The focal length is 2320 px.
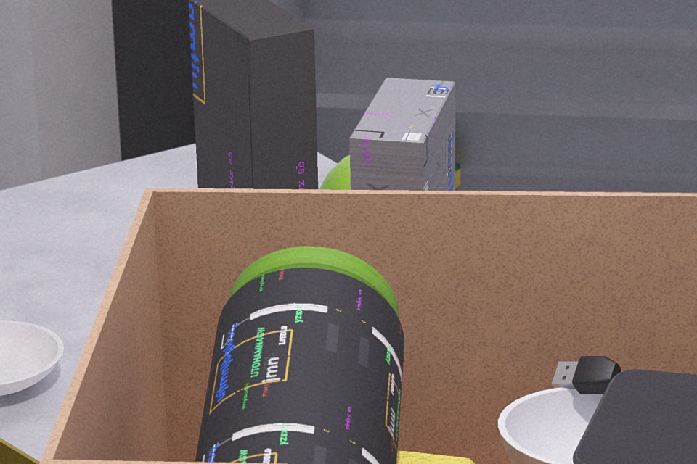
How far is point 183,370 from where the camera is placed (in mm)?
1108

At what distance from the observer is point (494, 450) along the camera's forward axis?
3.655ft

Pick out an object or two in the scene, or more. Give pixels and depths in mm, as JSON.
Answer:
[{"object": "plug", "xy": [586, 374], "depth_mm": 1007}]

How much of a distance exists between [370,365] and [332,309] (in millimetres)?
29

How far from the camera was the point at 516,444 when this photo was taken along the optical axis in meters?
0.962

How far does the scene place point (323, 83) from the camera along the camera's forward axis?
2.765 m

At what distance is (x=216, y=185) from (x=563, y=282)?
318 mm

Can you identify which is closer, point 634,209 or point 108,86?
point 634,209

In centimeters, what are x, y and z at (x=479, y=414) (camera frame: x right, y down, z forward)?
(6.3, 8.7, 110.7)

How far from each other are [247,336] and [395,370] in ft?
0.208

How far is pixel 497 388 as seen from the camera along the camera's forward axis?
1100mm

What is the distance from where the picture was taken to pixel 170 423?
1.120 meters

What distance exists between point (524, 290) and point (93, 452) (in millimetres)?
247

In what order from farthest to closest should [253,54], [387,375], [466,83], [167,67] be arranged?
1. [167,67]
2. [466,83]
3. [253,54]
4. [387,375]

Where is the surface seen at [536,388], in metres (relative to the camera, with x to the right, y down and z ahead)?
(0.089, 0.074, 1.099)

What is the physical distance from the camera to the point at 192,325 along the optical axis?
1.098 m

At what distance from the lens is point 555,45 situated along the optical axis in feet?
9.381

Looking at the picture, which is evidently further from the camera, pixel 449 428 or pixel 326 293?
pixel 449 428
